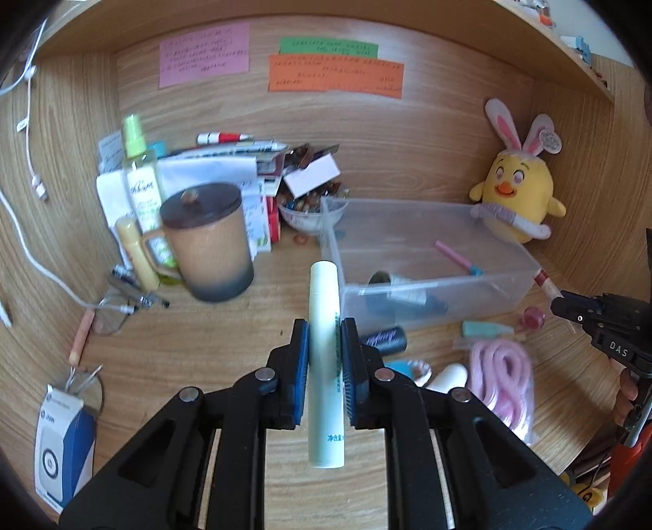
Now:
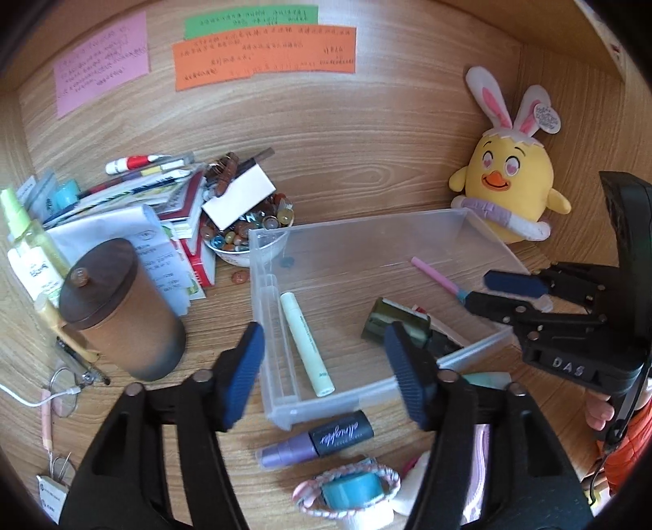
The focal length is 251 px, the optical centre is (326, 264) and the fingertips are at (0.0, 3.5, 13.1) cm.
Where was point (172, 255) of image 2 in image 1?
[255, 208]
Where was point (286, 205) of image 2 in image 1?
[344, 189]
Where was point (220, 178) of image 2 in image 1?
[304, 157]
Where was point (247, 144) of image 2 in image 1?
[317, 141]
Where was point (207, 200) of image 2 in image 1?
[289, 172]
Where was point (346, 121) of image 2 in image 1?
[392, 134]
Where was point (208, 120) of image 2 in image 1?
[289, 118]
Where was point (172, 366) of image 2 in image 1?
[239, 291]
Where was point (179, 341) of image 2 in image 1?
[249, 273]
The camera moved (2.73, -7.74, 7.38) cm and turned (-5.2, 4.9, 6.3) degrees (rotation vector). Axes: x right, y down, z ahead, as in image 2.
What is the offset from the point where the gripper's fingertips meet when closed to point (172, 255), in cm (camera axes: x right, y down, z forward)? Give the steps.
In image 1: (255, 208)
Lens distortion: significant, but it mostly cancels in the depth
Without the rotation = (255, 208) rotated by (5.2, -4.9, -6.3) degrees = (222, 191)
Parallax in y = 191 − 255 = -64 px
Pixels from centre = 191 − 264 = -73 px
Depth = (focal length × move down − pixels from centre × move ahead) ÷ parallax = (251 × (-7.74) − (-73) × 7.38) ÷ (-64) = (-1942.74 − (-538.74)) ÷ (-64) = -1404 ÷ (-64) = 21.9 cm
Right of the camera ≈ -15.5 cm
Down from the camera ≈ -0.9 cm
Offset = (right, down, depth) − fingertips = (-15.5, -0.9, 21.9) − (0.0, 3.5, 13.1) = (-15.5, -4.4, 8.8) cm
Between the fingers? no
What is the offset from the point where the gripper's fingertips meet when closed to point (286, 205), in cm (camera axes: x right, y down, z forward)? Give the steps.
In image 1: (344, 189)
Lens distortion: small
Without the rotation = (344, 189) rotated by (5.2, -4.9, -6.3) degrees = (313, 163)
Parallax in y = 163 − 205 = -42 px
Pixels from centre = 163 − 264 = -101 px
Depth = (focal length × move down − pixels from centre × move ahead) ÷ parallax = (251 × (-7.74) − (-101) × 7.38) ÷ (-42) = (-1942.74 − (-745.38)) ÷ (-42) = -1197.36 ÷ (-42) = 28.5 cm
Right of the camera ≈ -4.6 cm
Down from the camera ≈ -7.0 cm
Offset = (right, down, depth) − fingertips = (-4.6, -7.0, 28.5) − (0.0, 3.5, 13.1) = (-4.6, -10.5, 15.4) cm
Between the fingers? no
